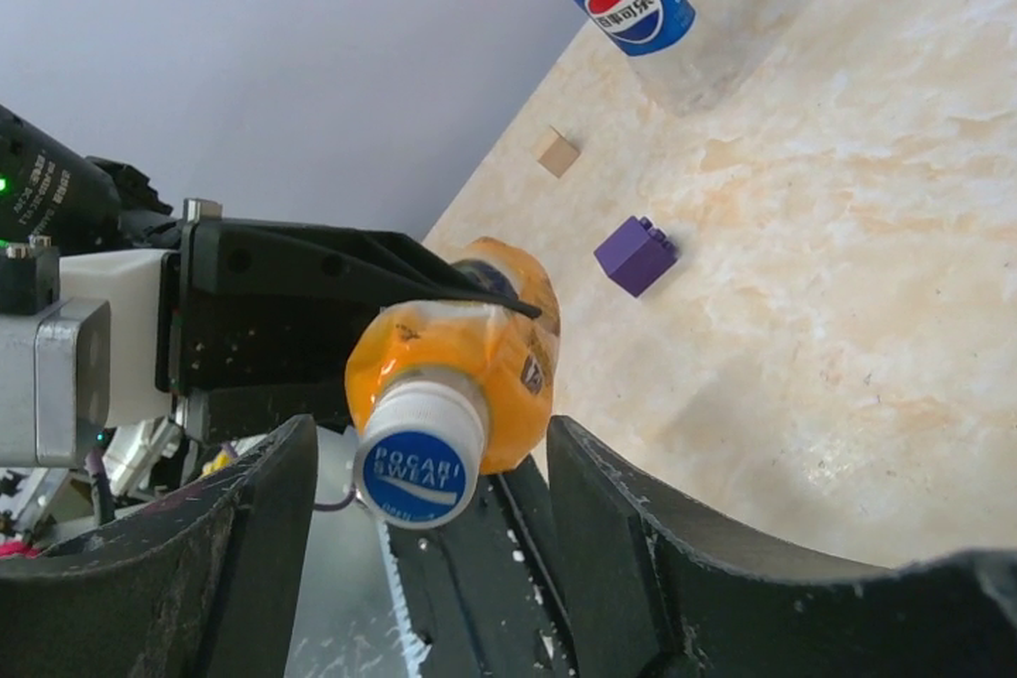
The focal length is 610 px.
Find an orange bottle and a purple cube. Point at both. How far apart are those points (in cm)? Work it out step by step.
Orange bottle: at (451, 366), depth ≈ 17.2 cm
Purple cube: at (637, 253), depth ≈ 40.6 cm
Difference in the image plane ≈ 14.1 cm
Depth difference = 40.6 - 17.2 = 23.4 cm
Straight-line distance = √(difference in the image plane² + depth difference²) = √(14.1² + 23.4²) = 27.3 cm
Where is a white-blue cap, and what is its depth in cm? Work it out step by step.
Pixel: (417, 459)
Edge pixels: (398, 526), (443, 385)
Apparent span = √((443 - 398)² + (526 - 385)²) = 148 px
Actual span ≈ 3.6 cm
Distance = focal length × actual span / apparent span = 610 × 3.6 / 148 = 14.8 cm
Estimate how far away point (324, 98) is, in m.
0.691
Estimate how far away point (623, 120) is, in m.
0.535
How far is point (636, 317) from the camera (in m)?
0.422
